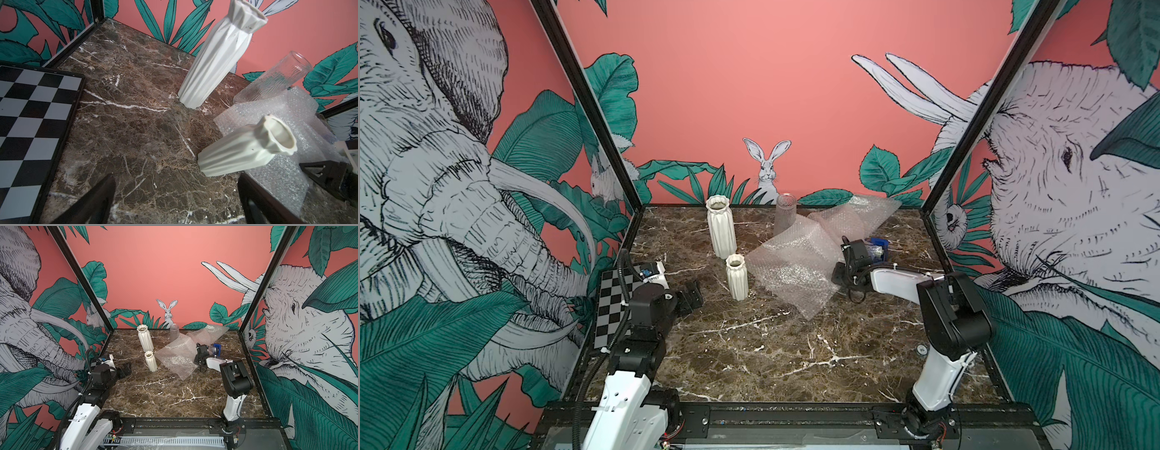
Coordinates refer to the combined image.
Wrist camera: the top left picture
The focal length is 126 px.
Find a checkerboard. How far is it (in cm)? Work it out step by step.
Position in the image: (29, 108)
Opposite edges: (42, 68), (42, 208)
Apparent size = 208 − 68 = 140 px
Real size ≈ 23.7 cm
Depth = focal length × real size / apparent size = 126 × 23.7 / 140 = 21.3 cm
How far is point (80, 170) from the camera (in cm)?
21.8
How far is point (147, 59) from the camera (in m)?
0.42
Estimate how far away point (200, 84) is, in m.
0.30
